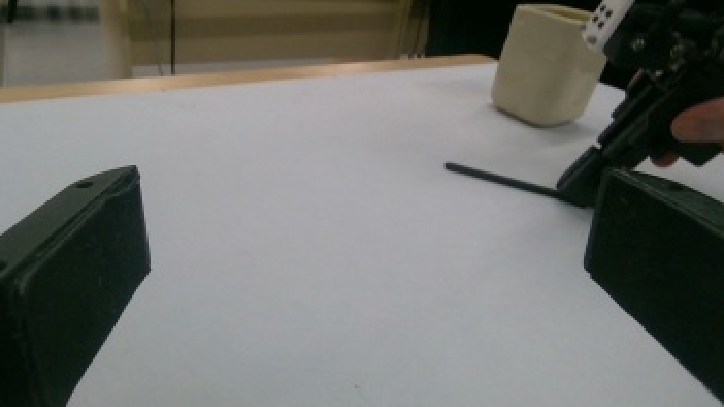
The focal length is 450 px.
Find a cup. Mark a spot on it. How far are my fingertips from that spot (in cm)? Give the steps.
Where the fingertips would meet: at (359, 183), depth ~ 11.2 cm
Cup: at (549, 71), depth ~ 43.2 cm
Ahead = object depth - fingertip depth = 43.2 - 11.2 = 32.0 cm
Right of the fingertips ~ 21.3 cm
Down from the fingertips ~ -10.3 cm
Distance = sqrt(ahead**2 + right**2 + down**2) = sqrt(32.0**2 + 21.3**2 + (-10.3)**2) = 39.8 cm
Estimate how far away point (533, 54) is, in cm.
44.0
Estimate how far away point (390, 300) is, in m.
0.23
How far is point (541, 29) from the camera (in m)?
0.43
